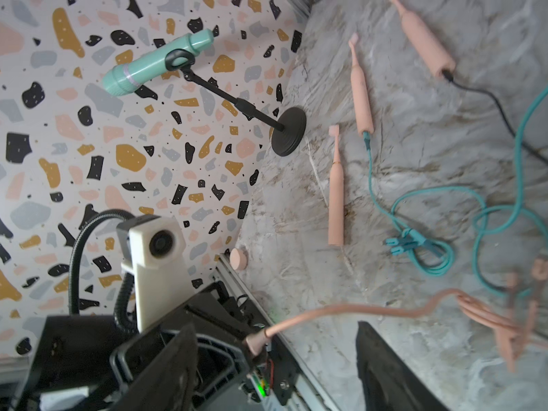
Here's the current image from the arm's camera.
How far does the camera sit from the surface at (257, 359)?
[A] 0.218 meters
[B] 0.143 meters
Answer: [B] 0.143 meters
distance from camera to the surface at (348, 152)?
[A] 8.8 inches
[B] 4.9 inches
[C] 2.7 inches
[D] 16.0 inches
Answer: [D] 16.0 inches
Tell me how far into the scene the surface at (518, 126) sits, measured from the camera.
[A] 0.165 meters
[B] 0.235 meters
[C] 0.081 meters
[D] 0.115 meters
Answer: [B] 0.235 meters
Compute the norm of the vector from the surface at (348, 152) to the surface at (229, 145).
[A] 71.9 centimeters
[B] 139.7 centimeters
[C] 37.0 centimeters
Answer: [C] 37.0 centimeters
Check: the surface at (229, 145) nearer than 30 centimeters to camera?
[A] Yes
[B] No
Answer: [B] No
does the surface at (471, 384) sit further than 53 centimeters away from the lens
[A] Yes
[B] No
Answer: [B] No
